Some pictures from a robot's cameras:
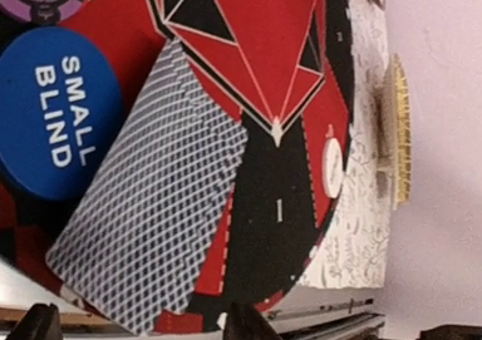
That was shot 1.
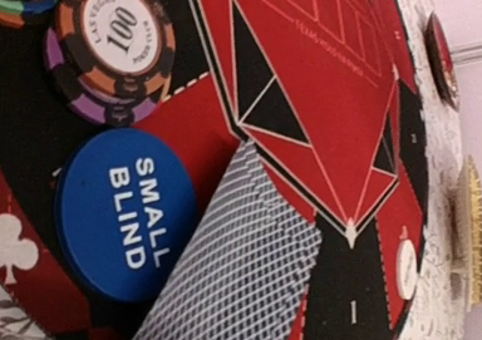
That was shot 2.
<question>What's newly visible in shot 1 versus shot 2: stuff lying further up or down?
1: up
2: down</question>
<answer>2: down</answer>
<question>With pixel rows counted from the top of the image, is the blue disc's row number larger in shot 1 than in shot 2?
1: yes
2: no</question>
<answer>2: no</answer>
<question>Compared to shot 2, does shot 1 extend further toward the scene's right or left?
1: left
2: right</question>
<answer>2: right</answer>
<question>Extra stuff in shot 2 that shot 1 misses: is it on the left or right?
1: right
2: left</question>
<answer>2: left</answer>
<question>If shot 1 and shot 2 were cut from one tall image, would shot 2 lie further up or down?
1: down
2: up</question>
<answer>2: up</answer>
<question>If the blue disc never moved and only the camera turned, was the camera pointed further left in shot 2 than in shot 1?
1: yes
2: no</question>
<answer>1: yes</answer>
